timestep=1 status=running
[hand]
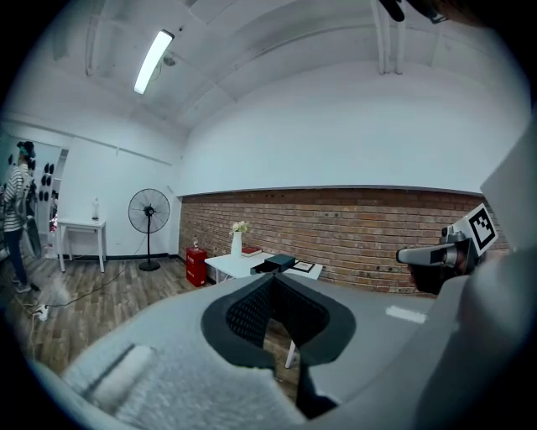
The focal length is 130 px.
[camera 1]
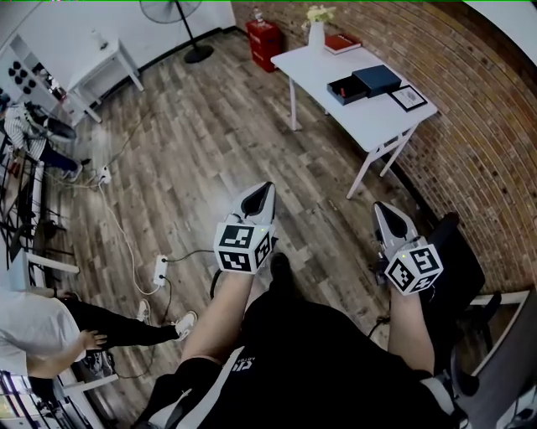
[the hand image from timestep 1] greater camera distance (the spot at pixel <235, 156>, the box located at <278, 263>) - The spot at pixel <235, 156>.
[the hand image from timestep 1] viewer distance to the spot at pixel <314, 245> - 108.4 cm.
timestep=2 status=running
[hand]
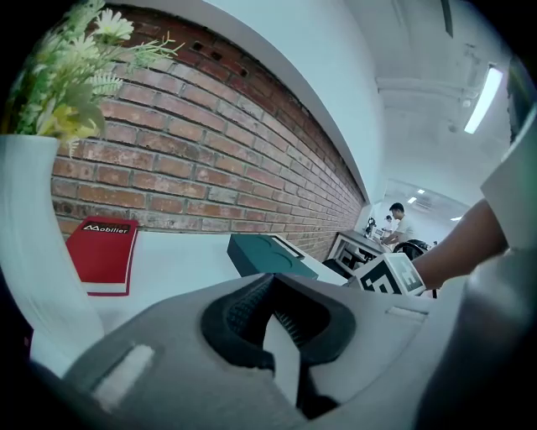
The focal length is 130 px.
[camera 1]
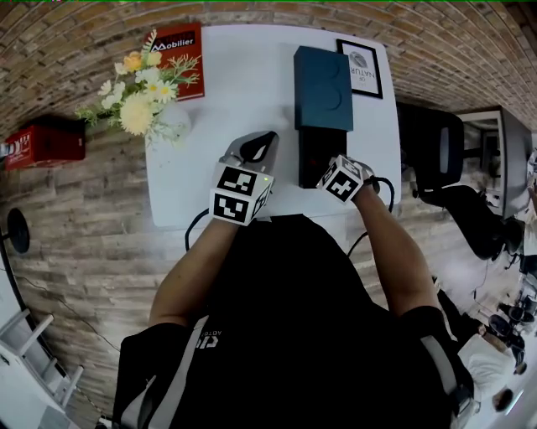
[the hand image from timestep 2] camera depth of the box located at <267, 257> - 32.3 cm.
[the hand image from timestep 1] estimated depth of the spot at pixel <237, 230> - 108.2 cm.
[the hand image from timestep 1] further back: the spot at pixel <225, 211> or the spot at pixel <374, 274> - The spot at pixel <225, 211>.
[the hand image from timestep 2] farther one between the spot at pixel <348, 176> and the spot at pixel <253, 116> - The spot at pixel <348, 176>.
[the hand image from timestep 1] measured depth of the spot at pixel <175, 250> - 253.7 cm.
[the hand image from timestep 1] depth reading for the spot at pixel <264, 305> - 8.4 cm.
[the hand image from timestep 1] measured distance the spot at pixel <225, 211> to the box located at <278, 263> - 119.0 cm.
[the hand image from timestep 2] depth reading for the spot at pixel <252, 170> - 50.0 cm.
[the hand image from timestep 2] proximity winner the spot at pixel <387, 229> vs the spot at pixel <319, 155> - The spot at pixel <319, 155>.
